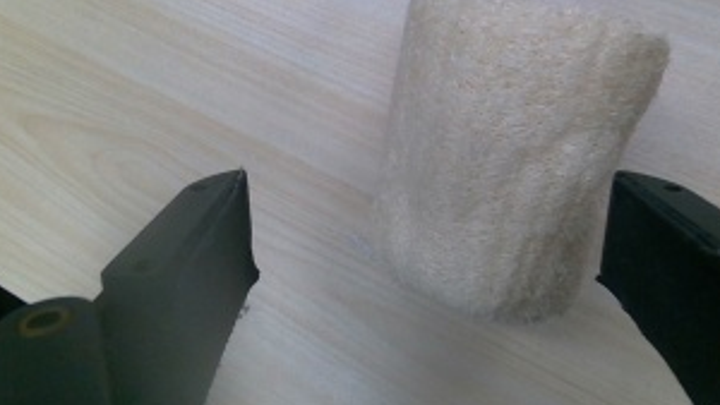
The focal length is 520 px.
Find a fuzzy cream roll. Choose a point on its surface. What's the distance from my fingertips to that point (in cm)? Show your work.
Where the fingertips would meet: pixel (421, 209), depth ≈ 11.2 cm
Fuzzy cream roll: pixel (529, 80), depth ≈ 11.1 cm
Forward = object depth - fingertip depth = 11.1 - 11.2 = -0.1 cm
Right of the fingertips ≈ 2.3 cm
Down from the fingertips ≈ -2.8 cm
Total distance = sqrt(forward^2 + right^2 + down^2) = sqrt((-0.1)^2 + 2.3^2 + (-2.8)^2) = 3.6 cm
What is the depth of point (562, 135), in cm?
11.2
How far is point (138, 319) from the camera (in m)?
0.067
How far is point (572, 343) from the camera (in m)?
0.177
